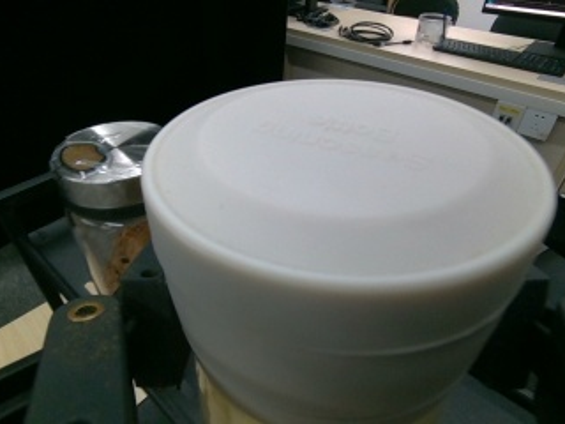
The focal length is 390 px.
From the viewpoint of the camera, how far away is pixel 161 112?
1.228 metres

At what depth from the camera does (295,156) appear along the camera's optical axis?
0.062m

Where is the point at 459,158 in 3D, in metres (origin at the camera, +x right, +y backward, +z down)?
(0.029, -0.062, -0.009)

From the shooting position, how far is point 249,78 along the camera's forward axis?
51.15 inches

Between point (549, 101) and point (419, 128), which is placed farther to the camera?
point (549, 101)

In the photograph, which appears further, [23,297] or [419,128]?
[23,297]

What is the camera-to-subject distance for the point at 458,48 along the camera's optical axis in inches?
49.61

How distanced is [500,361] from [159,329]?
0.226 feet

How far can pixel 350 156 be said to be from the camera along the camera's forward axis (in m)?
0.063

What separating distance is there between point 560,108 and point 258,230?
1268 mm

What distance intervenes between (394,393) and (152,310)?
0.046 m

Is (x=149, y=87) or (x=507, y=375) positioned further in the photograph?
(x=149, y=87)

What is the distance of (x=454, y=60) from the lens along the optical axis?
3.929 feet

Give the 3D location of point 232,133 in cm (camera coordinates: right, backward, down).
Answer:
(-0.9, -6.7, -1.4)

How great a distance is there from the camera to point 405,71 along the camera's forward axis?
126.2 centimetres

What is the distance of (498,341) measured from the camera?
0.076 m

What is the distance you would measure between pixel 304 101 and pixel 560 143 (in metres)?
1.291
